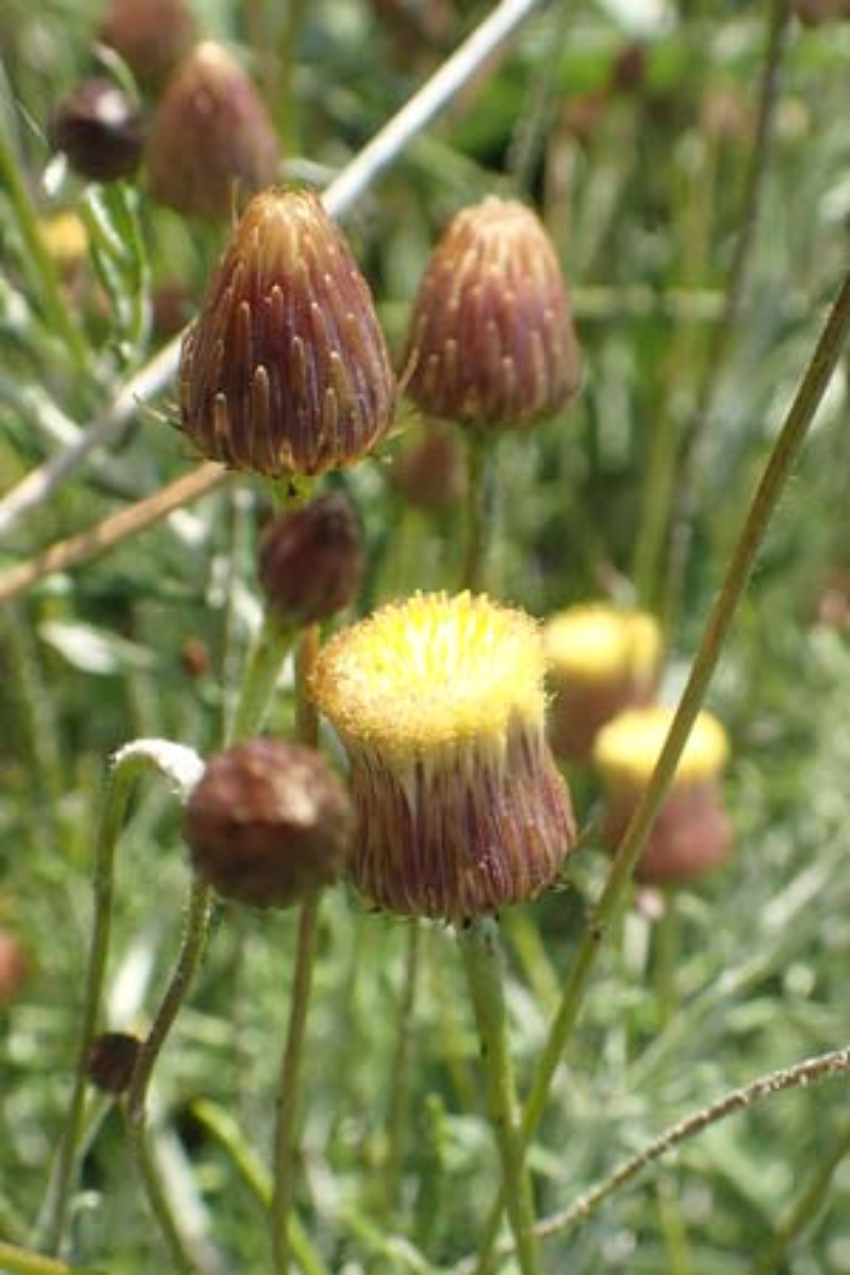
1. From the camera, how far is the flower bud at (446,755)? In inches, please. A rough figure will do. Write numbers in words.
Five inches
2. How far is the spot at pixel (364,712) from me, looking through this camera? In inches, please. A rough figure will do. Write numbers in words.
Five inches
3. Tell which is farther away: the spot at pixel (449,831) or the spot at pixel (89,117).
The spot at pixel (89,117)
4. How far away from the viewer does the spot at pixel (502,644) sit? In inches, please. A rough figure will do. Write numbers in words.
Five inches
